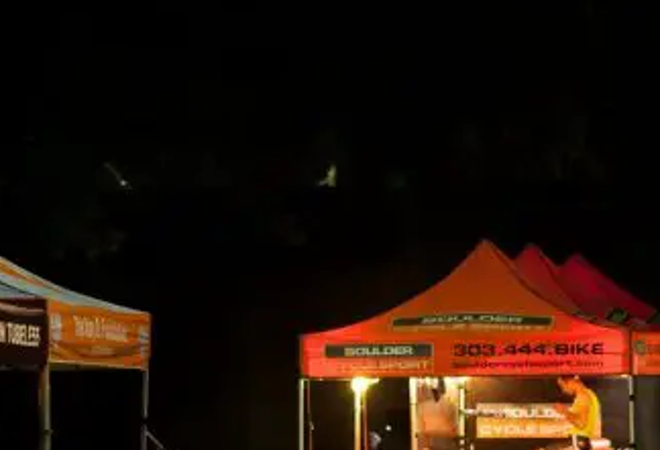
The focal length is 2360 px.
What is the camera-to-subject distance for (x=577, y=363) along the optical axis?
23.5 metres

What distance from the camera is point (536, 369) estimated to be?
23.5 m

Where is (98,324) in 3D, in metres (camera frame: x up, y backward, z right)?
(-0.75, -17.83, -1.74)

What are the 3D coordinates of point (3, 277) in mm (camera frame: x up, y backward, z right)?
(-403, -17989, -2486)

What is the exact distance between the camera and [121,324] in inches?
723

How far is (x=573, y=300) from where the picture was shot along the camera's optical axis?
26418 mm

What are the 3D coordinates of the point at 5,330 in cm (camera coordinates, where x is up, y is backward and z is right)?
(-70, -1564, -215)

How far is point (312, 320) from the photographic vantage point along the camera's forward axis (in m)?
45.1

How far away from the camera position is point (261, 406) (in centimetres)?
4362

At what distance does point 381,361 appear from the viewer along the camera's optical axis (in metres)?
24.0

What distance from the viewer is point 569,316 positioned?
23608 mm

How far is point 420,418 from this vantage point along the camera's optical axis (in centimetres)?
2757
